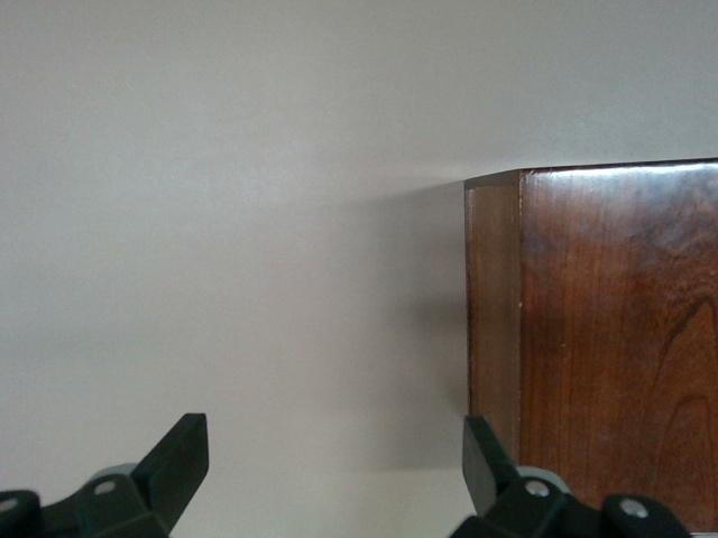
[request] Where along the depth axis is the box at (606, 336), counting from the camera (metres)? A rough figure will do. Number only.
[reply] 0.37
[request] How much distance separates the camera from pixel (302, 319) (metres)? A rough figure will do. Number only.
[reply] 0.60
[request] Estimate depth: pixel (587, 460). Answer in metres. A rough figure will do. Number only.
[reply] 0.39
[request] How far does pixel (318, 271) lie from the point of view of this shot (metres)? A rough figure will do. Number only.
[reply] 0.59
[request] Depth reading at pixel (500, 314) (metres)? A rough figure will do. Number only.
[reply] 0.43
